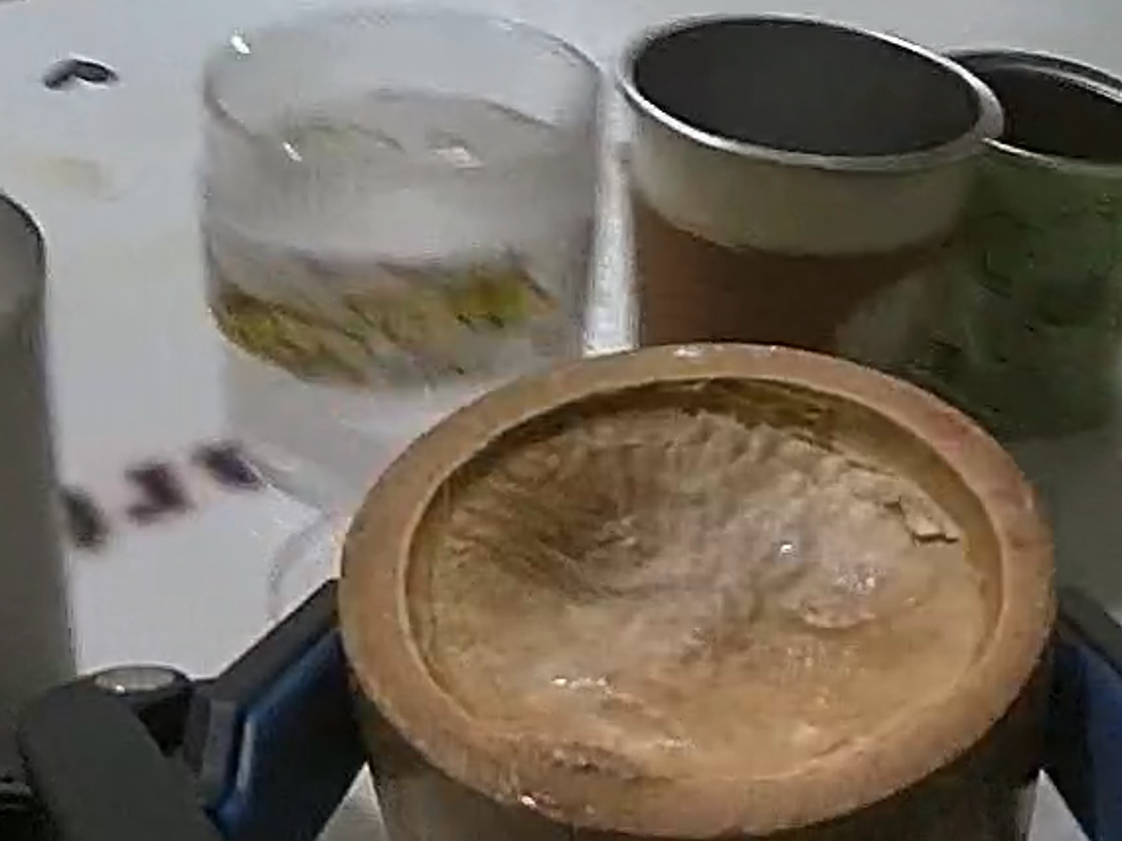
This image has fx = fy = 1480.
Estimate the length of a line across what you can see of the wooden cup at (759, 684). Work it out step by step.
Real size ≈ 5.5 cm
Edge pixels: (358, 684), (1043, 684)
Size in the image = 1043 - 358 = 685 px
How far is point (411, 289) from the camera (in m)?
0.237
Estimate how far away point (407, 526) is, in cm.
12.9
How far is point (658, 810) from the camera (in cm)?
10.4
